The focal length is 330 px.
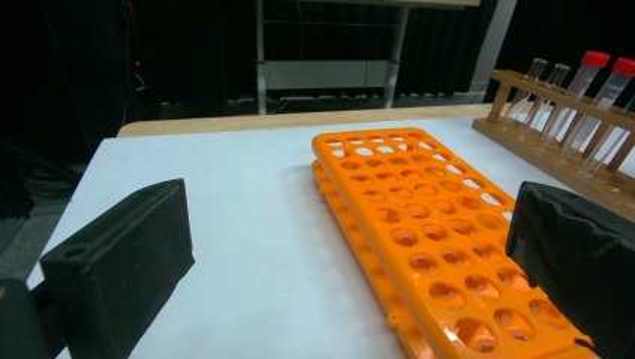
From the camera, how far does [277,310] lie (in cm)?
21.0

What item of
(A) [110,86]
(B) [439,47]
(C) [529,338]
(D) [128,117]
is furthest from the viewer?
(B) [439,47]

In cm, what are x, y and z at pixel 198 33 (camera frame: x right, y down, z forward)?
(-57.1, -70.5, 154.9)

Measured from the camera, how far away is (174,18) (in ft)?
5.220

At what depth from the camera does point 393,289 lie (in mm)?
200

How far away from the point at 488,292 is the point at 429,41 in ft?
8.221

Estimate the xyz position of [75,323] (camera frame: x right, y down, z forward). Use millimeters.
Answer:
(-43, 25, 57)

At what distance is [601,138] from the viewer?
0.373 meters

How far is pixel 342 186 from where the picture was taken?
0.252m

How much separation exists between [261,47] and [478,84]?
1.957m

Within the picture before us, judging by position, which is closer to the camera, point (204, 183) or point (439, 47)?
point (204, 183)

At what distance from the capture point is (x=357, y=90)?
236.5 centimetres

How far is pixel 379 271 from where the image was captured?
212 millimetres

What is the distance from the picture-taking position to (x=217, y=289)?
22.0 cm

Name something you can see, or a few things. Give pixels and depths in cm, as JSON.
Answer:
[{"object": "orange rack", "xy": [418, 225], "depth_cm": 21.4}, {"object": "wooden rack", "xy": [553, 141], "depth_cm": 42.8}]

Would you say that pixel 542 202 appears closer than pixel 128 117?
Yes

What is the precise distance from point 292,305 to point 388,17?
7.135ft

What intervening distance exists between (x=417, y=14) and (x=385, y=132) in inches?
87.72
